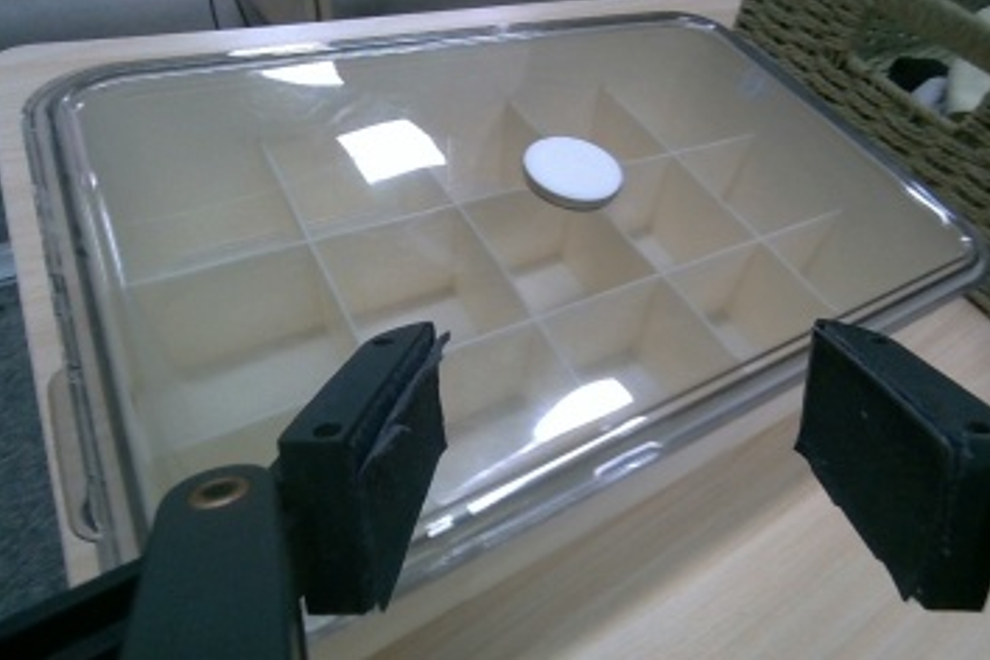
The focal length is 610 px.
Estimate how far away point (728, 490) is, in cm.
23.7
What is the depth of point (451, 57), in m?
0.27
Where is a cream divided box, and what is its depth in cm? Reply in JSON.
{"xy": [295, 205], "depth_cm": 22.8}
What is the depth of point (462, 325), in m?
0.26
